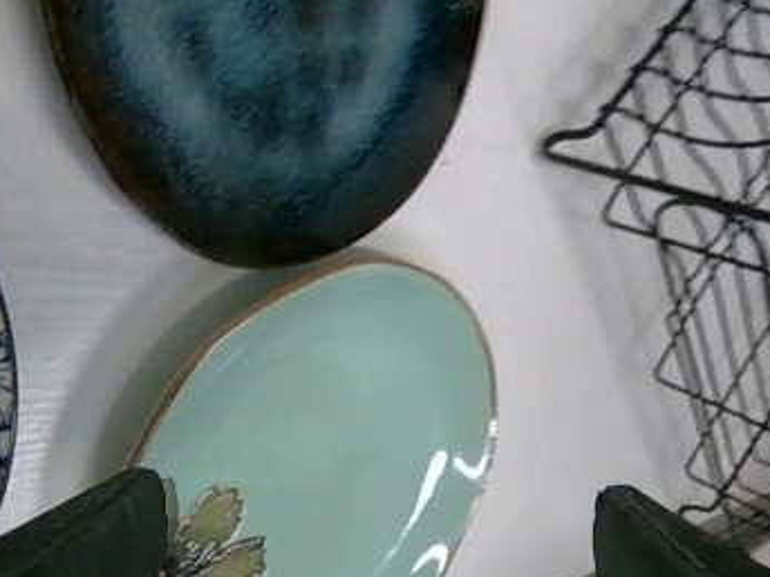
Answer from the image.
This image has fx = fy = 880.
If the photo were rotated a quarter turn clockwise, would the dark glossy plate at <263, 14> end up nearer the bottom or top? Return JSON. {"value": "top"}
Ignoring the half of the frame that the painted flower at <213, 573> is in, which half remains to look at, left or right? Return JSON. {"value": "right"}
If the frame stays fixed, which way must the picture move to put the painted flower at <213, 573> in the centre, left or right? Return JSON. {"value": "right"}
